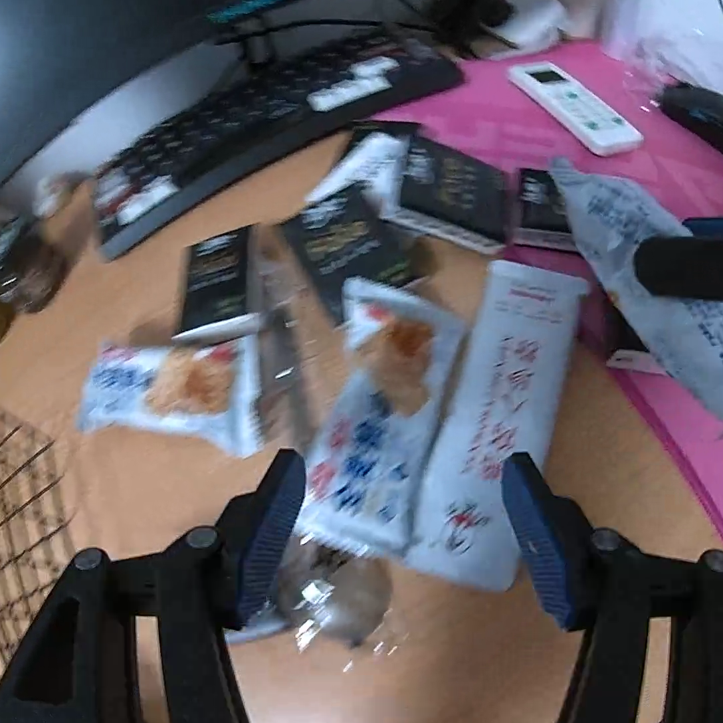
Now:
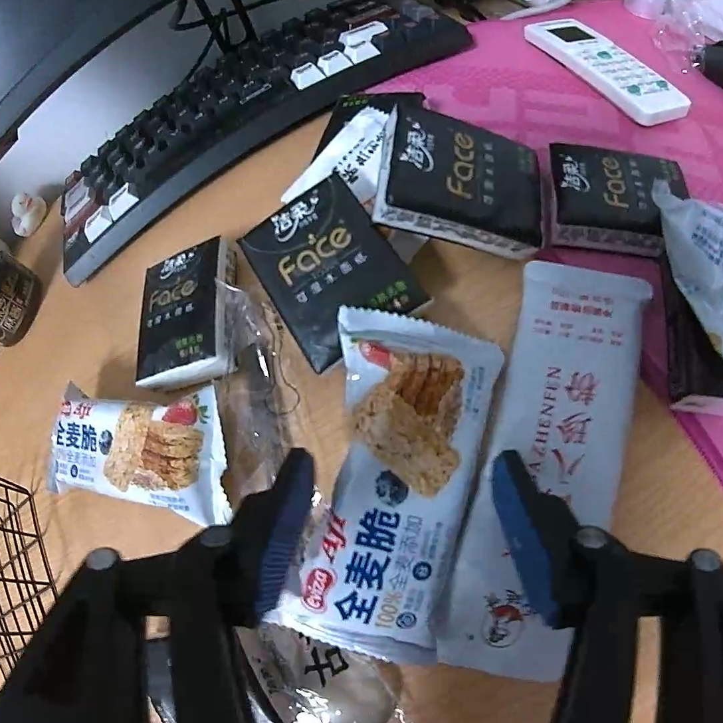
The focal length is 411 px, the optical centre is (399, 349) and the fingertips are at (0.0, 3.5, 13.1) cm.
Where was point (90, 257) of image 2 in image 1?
[124, 236]
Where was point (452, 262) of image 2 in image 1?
[440, 254]
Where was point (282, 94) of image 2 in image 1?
[305, 113]
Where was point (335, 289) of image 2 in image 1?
[353, 265]
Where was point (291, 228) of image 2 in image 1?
[321, 219]
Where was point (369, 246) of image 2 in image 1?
[382, 235]
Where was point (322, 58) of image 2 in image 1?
[337, 85]
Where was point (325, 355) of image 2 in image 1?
[340, 313]
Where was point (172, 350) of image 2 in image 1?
[213, 309]
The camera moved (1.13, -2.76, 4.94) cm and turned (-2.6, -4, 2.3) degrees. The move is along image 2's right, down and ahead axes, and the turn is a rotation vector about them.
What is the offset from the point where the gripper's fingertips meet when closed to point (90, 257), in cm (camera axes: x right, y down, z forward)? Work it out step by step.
In image 1: (124, 236)
Lens distortion: too large to triangulate
Depth by eye: about 18.9 cm
Right of the camera: about -18.4 cm
Down from the camera: about -5.5 cm
Offset = (right, down, depth) - fingertips = (-18.4, -5.5, 18.9) - (0.0, 3.5, 13.1) = (-18.4, -9.0, 5.8) cm
If I closed now, would that point be between the fingertips? no
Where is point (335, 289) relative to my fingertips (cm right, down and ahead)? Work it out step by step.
In image 1: (353, 265)
Lens distortion: small
Corrected for the turn = (353, 265) rotated by (2.6, 4, -2.3) degrees = (378, 247)
Disparity in x = 378 - 335 = 43 px
Pixels from centre = 378 - 399 = -21 px
Depth = (focal length * move right - pixels from centre * move ahead) / disparity = (411 * 1.13 - (-21) * 4.94) / 43 = (464.43 - (-103.74)) / 43 = 568.17 / 43 = 13.2 cm
Right of the camera = (x - centre x) * depth / focal length = (335 - 399) * 13.2 / 411 = -2.1 cm
Down from the camera = (y - centre y) * depth / focal length = (289 - 349) * 13.2 / 411 = -1.9 cm
Offset = (right, down, depth) - fingertips = (-2.1, -1.9, 13.2) - (0.0, 3.5, 13.1) = (-2.1, -5.4, 0.1) cm
If I closed now, would that point be between the fingertips? no
